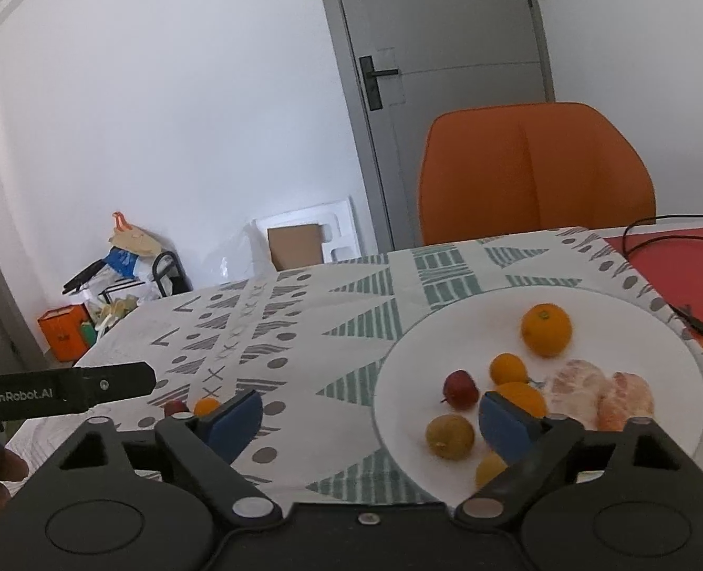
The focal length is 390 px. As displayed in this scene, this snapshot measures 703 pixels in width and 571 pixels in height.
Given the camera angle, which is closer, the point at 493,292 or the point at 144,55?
the point at 493,292

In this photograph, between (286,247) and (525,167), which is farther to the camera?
(286,247)

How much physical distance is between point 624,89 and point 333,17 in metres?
1.116

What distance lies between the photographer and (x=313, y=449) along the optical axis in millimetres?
241

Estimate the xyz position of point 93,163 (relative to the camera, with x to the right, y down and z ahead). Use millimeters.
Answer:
(-1353, -651, 1661)

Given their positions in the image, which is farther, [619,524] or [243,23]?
[243,23]

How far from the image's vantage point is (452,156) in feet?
2.152

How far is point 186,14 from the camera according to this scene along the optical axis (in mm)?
1337

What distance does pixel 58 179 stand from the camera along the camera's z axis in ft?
5.590

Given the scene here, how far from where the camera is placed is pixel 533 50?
129.5cm

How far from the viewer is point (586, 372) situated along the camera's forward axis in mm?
213

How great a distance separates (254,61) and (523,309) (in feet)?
5.260

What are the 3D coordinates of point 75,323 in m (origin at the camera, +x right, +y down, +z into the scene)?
(-1.655, 0.208, 1.915)

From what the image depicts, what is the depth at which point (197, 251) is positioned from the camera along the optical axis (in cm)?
183.6

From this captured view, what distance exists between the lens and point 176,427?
3.25 inches

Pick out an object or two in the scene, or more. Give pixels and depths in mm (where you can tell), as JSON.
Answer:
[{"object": "white plate", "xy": [646, 332], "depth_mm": 210}, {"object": "red fruit", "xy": [459, 388], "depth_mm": 229}, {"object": "black cable", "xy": [684, 232]}, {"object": "yellow-green fruit", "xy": [450, 436], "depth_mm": 195}]

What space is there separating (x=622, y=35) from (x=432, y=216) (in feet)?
2.893

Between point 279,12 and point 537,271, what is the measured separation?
1.562 meters
